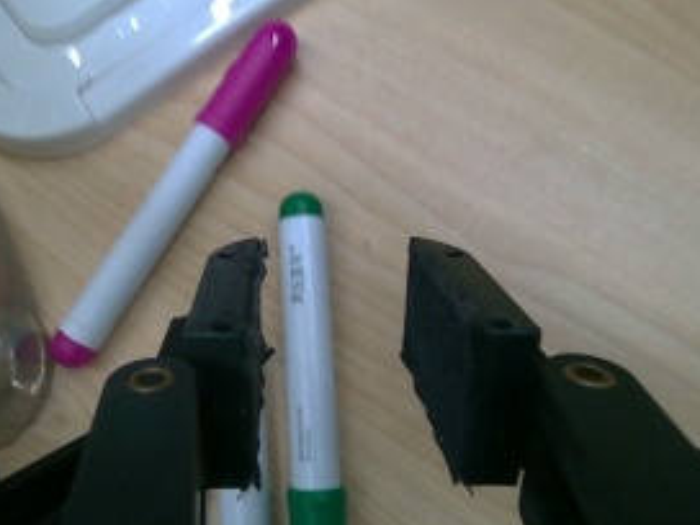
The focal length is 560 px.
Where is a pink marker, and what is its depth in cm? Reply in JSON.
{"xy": [256, 73], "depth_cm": 18.9}
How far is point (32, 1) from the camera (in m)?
0.212
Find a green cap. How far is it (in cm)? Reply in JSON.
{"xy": [317, 508], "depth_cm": 15.6}
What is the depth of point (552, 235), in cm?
18.0
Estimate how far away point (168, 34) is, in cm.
20.4
